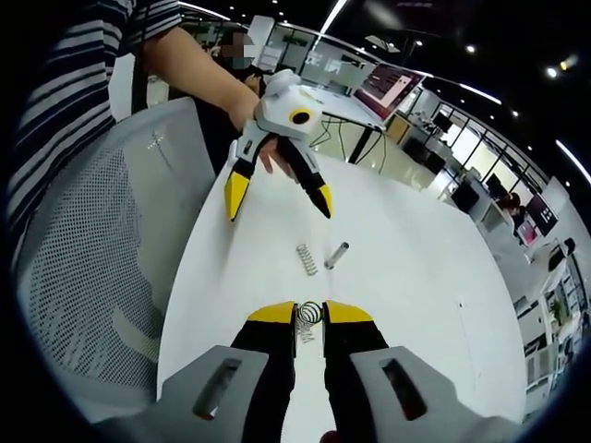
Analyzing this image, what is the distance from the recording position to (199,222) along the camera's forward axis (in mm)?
279

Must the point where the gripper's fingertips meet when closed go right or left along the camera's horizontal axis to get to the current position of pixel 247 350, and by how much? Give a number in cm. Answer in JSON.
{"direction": "left", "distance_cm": 2.5}

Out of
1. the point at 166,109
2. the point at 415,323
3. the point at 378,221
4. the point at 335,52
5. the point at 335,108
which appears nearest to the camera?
the point at 166,109

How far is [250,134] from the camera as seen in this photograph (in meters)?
0.217

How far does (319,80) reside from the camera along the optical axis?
13.846ft

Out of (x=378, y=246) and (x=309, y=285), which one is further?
(x=378, y=246)

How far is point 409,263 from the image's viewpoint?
0.379 metres

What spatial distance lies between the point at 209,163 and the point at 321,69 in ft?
17.445

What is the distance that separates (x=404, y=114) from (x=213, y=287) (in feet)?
19.366

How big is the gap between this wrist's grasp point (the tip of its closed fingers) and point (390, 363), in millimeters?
82

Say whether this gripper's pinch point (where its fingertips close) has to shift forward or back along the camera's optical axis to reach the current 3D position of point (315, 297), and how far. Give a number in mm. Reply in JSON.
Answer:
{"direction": "forward", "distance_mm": 135}

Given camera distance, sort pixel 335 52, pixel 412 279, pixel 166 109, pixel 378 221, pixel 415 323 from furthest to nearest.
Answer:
pixel 335 52 > pixel 378 221 > pixel 412 279 > pixel 415 323 > pixel 166 109

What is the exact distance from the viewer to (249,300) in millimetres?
227

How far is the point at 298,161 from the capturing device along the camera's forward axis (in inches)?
10.84

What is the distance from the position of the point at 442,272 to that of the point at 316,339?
0.389m

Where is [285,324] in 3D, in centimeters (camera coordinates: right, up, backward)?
(-0.8, -4.9, -8.2)

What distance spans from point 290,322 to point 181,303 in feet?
0.607

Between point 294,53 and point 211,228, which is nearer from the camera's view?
point 211,228

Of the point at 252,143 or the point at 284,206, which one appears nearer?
the point at 252,143

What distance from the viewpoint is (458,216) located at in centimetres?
74.5

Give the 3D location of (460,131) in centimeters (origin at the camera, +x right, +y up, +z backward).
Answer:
(445.5, 248.8, -380.7)

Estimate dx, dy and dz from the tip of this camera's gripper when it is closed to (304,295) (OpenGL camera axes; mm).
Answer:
(-3, -45, -132)

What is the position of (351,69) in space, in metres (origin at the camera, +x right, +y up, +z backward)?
(1.262, 3.961, -3.969)

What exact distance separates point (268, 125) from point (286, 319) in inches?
8.55

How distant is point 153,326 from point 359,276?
12.94 inches

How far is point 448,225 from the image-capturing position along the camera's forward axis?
609 millimetres

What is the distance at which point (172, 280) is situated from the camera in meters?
0.229
